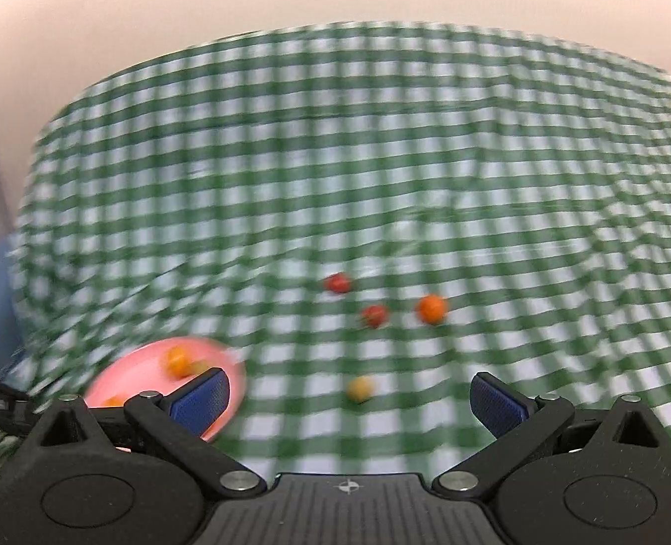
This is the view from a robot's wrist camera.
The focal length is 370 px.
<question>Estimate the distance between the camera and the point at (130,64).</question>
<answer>approx. 708 mm</answer>
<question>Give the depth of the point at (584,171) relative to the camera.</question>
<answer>approx. 597 mm</answer>
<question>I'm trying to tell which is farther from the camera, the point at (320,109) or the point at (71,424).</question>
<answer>the point at (320,109)</answer>
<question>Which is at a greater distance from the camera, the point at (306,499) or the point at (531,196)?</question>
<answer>the point at (531,196)</answer>
